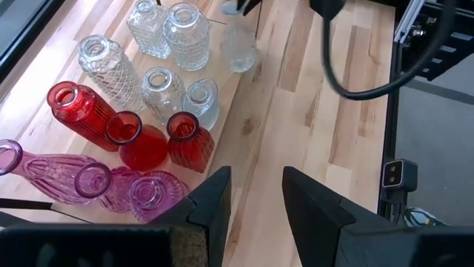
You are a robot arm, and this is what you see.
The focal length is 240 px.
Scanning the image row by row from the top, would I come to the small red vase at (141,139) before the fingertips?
Yes.
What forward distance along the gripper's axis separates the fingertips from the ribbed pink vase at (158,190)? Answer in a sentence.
The ribbed pink vase at (158,190) lies ahead of the gripper tips, along the gripper axis, by 0.113 metres.
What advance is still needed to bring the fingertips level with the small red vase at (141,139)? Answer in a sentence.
Projected onto the approach axis, the distance from the fingertips to the small red vase at (141,139) comes to 0.183 metres.
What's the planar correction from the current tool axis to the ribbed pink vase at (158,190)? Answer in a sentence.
The sideways and vertical offset from the gripper's axis to the ribbed pink vase at (158,190) is 0.092 metres to the left and 0.080 metres down.
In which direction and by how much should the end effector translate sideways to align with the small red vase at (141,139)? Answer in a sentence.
To be in line with the small red vase at (141,139), the fingertips should slide 0.133 metres to the left.
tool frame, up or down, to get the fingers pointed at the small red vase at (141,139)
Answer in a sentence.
To aim directly at the small red vase at (141,139), the end effector must shift, in its own frame, down.
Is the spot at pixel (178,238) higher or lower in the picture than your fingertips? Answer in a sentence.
The spot at pixel (178,238) is lower in the picture.
